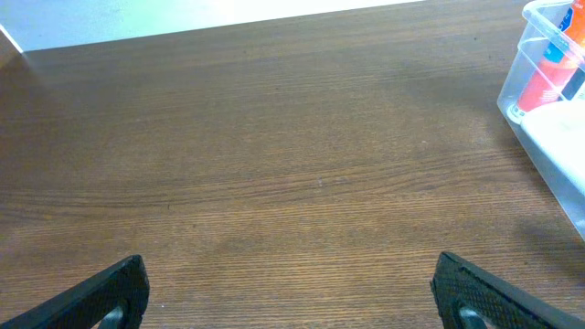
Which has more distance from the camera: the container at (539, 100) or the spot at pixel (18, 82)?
Probably the spot at pixel (18, 82).
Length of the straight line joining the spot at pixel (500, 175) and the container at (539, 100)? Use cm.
Roughly 7.2 cm.
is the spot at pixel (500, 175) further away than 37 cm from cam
no
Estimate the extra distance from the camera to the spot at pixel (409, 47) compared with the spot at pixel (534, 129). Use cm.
Close to 16.7 cm.
